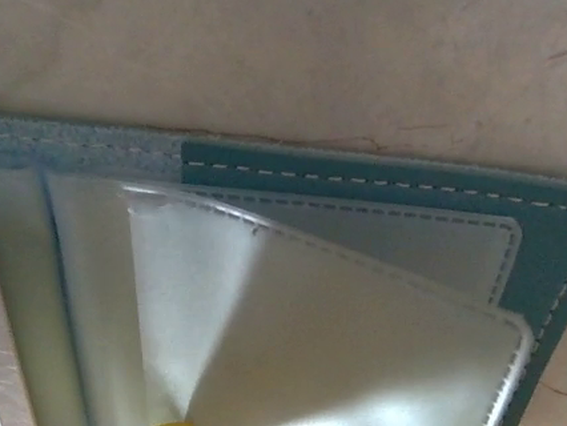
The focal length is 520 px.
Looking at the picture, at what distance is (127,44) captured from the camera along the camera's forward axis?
67 millimetres

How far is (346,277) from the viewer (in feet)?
0.233

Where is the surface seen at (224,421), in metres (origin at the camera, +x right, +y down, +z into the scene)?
(-0.010, 0.035, 0.087)

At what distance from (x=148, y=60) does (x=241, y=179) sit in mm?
19

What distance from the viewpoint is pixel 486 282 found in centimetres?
7.7

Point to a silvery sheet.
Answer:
(334, 357)

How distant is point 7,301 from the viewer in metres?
0.083

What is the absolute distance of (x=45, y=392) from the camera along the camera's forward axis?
3.62 inches

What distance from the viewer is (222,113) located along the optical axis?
0.070 meters

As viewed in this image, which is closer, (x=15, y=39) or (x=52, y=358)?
(x=15, y=39)

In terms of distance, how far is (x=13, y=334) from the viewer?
0.086 metres

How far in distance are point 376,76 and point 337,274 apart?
0.086ft

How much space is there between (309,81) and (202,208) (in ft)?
0.074

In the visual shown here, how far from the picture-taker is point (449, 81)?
6.6 centimetres

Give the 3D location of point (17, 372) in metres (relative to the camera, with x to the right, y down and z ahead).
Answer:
(-0.046, 0.028, 0.090)

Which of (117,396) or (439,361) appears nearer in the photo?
(439,361)

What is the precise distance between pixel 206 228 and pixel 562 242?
0.051 meters
